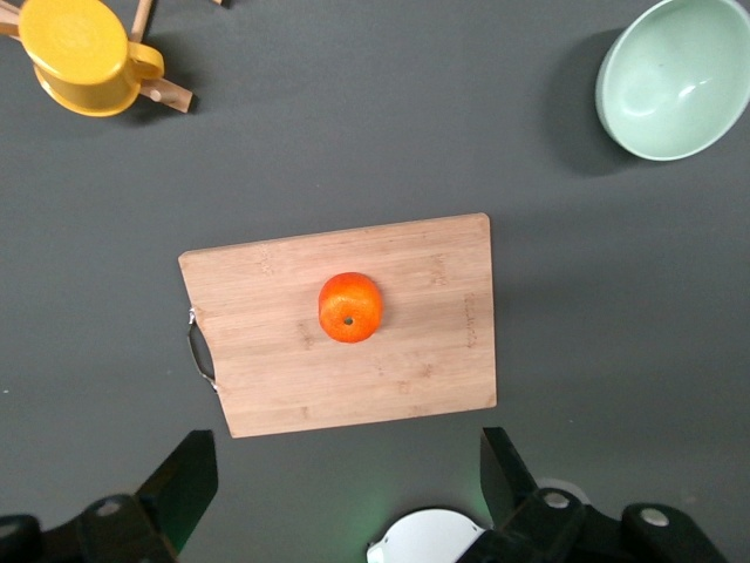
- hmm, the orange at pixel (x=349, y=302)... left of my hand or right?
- Left for the orange at pixel (x=349, y=302).
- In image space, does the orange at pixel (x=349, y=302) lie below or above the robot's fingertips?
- In the photo, the orange at pixel (x=349, y=302) is above the robot's fingertips.
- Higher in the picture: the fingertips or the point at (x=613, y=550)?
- In the picture, the fingertips appear higher than the point at (x=613, y=550).
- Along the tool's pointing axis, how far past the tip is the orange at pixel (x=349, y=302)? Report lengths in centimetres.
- Looks like 28 centimetres.
